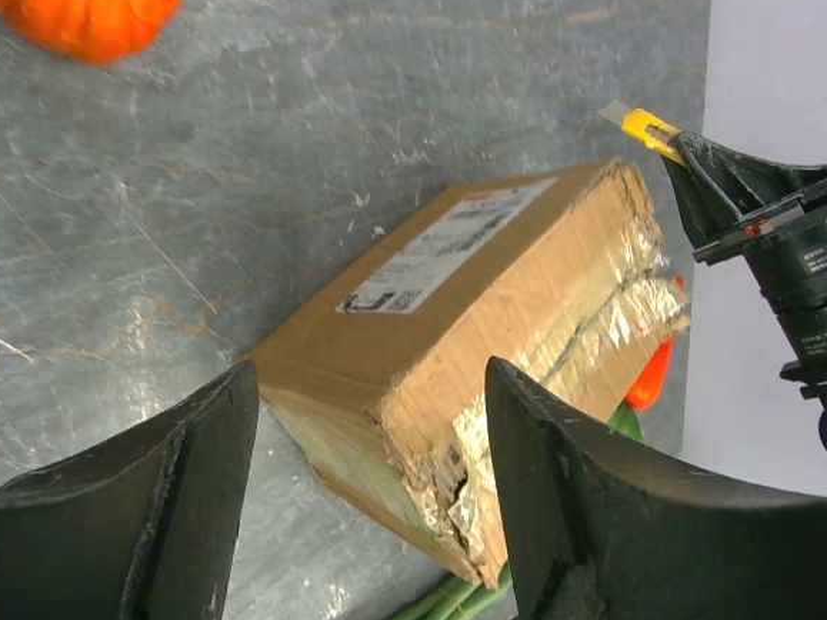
1. are your jaws right of the box @ <530, 270>? Answer yes or no.
No.
2. In this image, would the white label be right or left of the box @ <530, 270>?
left
3. Does 300 millimetres of forward motion overshoot the white label, in terms of where the gripper's fingertips end up? Answer yes or no.
Yes.
